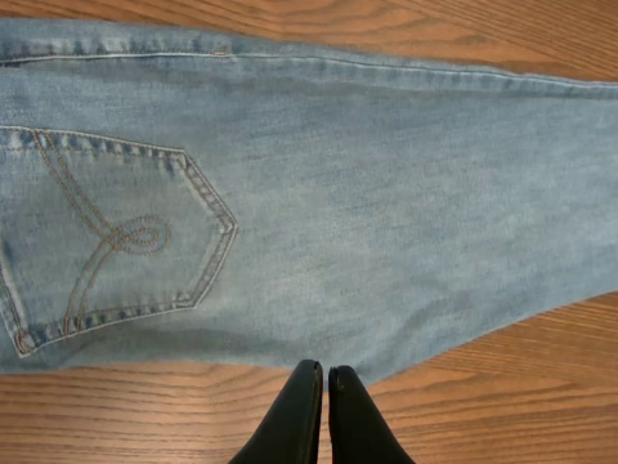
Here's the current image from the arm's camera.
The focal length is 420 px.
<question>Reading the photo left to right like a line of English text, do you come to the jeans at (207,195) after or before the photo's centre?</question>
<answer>before</answer>
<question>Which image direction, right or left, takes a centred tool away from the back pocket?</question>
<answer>right</answer>
